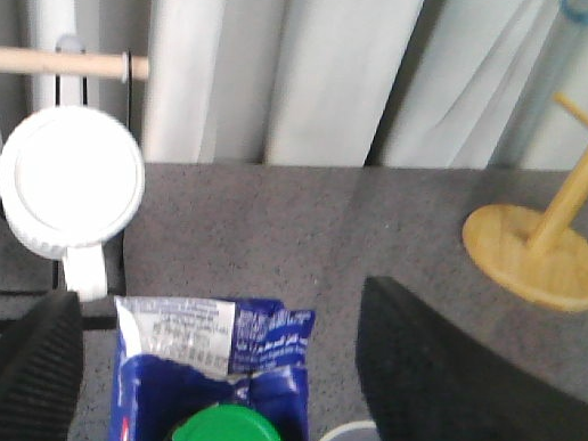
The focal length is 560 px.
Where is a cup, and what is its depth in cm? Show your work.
Location: (71, 162)
Edge pixels: (42, 255), (95, 109)
Size in the image = √((95 - 42)² + (255 - 109)²) = 155 px
Real size ≈ 8.7 cm
Depth = focal length · real size / size in the image = 560 · 8.7 / 155 = 31.4 cm
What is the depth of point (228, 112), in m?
0.583
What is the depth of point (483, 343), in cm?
44.3
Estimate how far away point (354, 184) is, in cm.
59.7
